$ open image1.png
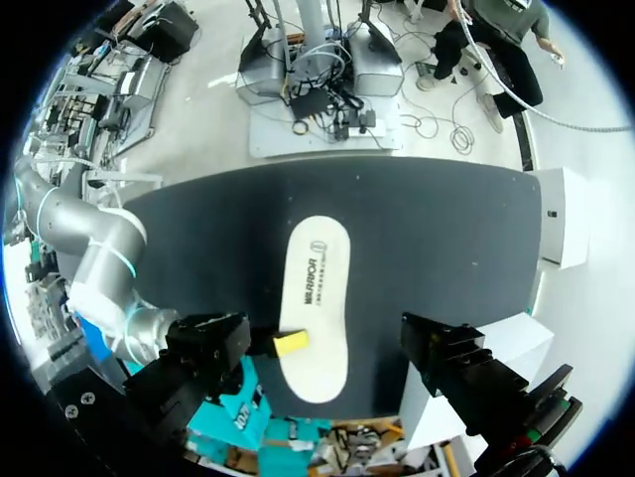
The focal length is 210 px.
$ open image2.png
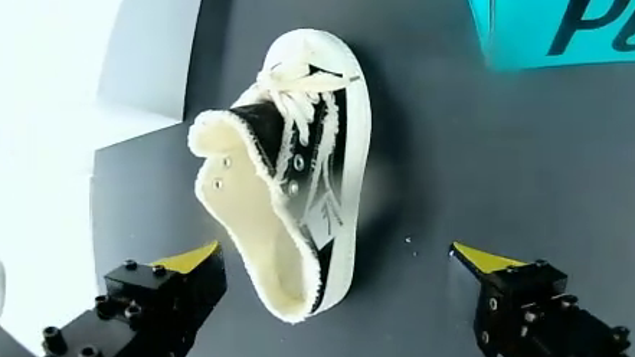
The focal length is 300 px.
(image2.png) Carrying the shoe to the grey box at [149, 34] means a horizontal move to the left in the frame.
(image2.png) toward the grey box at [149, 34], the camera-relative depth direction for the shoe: farther
